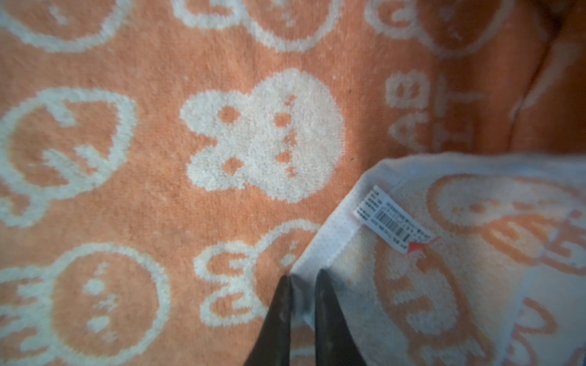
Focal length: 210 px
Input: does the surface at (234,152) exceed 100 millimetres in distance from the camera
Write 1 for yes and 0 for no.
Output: 0
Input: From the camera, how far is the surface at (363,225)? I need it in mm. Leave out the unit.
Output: 97
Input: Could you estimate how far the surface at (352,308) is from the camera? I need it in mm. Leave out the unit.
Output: 100
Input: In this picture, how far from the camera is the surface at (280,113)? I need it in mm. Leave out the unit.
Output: 85
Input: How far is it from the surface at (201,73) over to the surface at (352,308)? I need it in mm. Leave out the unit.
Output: 118
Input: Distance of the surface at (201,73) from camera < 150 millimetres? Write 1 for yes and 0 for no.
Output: 1
